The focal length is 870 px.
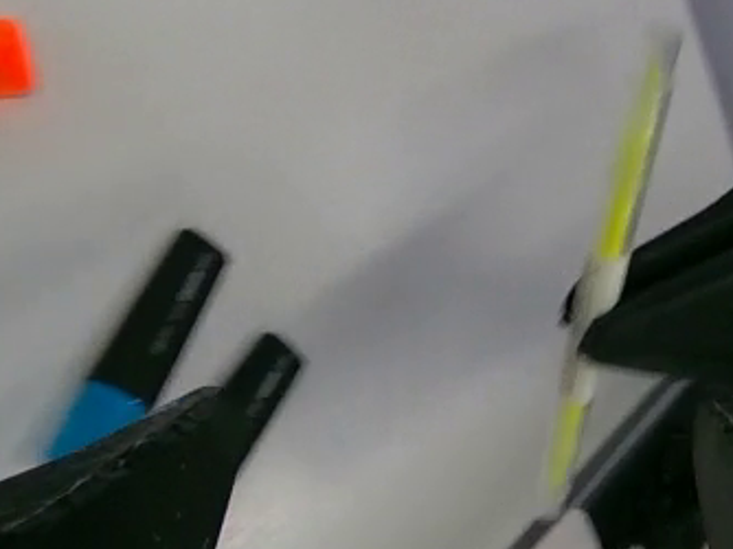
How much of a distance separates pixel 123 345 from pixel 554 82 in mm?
330

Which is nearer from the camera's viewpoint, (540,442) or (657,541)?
(540,442)

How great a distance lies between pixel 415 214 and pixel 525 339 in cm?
10.3

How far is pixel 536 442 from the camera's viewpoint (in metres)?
0.486

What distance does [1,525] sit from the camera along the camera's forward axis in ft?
0.300

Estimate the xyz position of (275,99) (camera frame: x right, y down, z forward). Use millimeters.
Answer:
(-40, -79, 406)

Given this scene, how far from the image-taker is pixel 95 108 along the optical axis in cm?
35.2

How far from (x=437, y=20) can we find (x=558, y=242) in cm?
14.9

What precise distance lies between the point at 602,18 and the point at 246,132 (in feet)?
1.025

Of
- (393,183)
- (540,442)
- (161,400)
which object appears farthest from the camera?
(540,442)

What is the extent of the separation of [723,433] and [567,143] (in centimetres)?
44.1

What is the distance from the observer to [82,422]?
12.56 inches

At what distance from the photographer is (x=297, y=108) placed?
1.354 ft

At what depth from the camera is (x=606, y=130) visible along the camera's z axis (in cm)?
57.3

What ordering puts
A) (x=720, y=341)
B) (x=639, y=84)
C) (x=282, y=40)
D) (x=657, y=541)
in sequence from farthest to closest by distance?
(x=639, y=84)
(x=657, y=541)
(x=282, y=40)
(x=720, y=341)

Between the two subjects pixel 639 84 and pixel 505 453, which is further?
pixel 639 84

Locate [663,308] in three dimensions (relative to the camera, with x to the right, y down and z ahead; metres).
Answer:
(0.069, 0.008, 0.194)

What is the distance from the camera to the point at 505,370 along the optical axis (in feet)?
1.567

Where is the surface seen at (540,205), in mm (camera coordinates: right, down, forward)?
(106, -42, 517)

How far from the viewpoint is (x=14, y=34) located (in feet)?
1.059

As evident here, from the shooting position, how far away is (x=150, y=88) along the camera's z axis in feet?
1.206

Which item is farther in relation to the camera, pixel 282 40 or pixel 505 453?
pixel 505 453

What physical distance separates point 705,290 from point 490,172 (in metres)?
0.305
